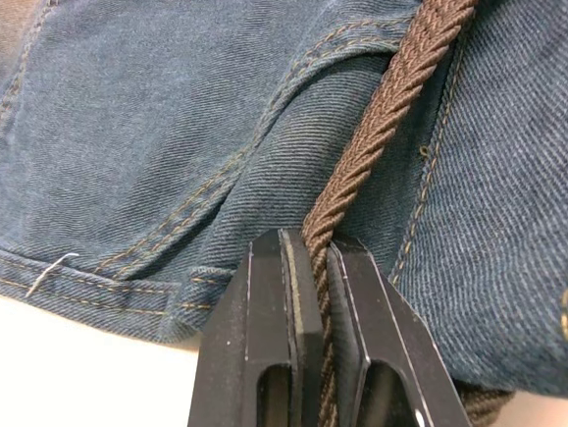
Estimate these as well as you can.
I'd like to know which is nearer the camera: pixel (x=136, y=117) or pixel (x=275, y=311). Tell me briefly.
Pixel (x=275, y=311) is nearer.
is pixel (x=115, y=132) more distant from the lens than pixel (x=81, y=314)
yep
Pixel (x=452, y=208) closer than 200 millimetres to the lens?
yep
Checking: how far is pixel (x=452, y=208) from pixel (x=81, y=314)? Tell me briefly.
That's roughly 113 millimetres.
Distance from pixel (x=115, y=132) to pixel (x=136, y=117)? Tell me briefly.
About 10 millimetres apart.
